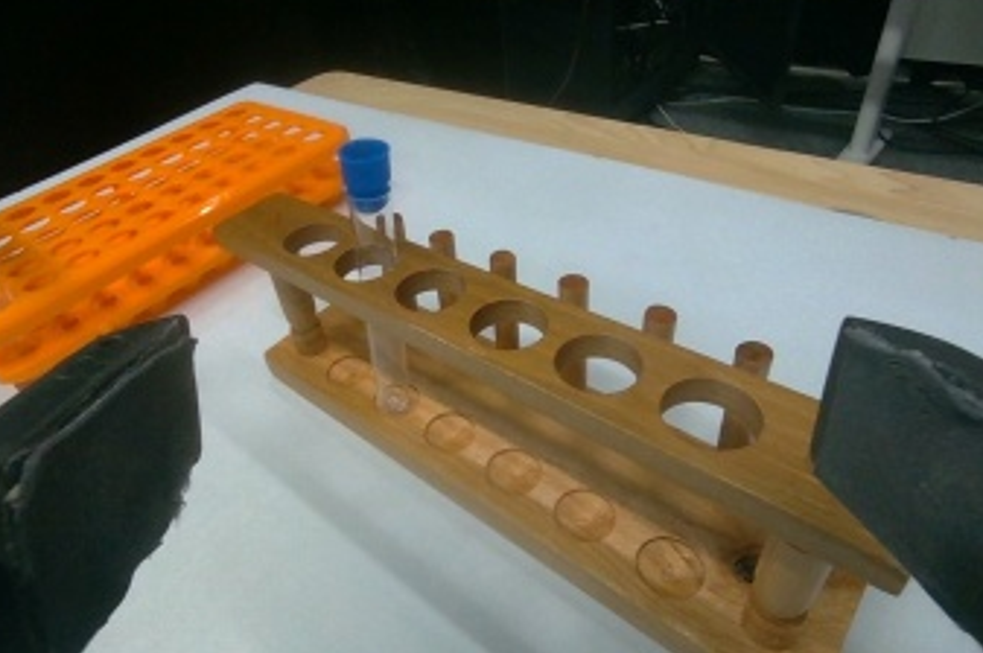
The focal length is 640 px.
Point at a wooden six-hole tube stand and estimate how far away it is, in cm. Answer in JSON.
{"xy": [695, 529], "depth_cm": 20.1}
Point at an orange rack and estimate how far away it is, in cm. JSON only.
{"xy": [103, 252], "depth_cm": 32.8}
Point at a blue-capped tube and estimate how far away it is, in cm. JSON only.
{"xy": [366, 153], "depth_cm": 19.4}
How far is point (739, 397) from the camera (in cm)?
15.4
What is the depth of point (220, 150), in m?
0.415
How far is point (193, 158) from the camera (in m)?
0.406
